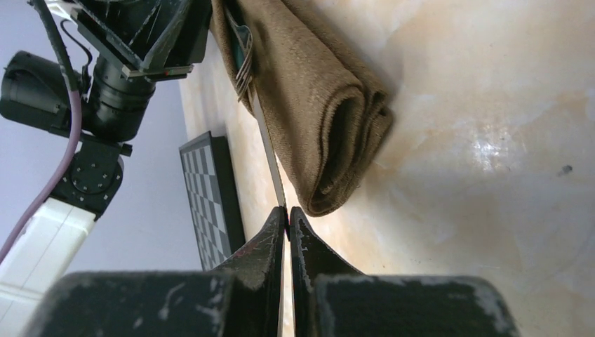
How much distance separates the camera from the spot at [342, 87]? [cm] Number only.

11.9

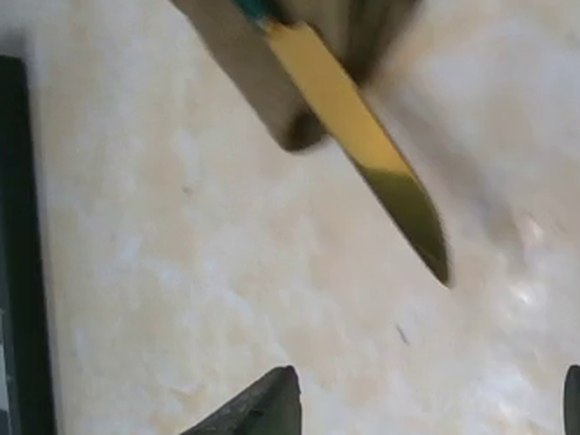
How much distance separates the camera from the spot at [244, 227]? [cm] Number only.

31.7

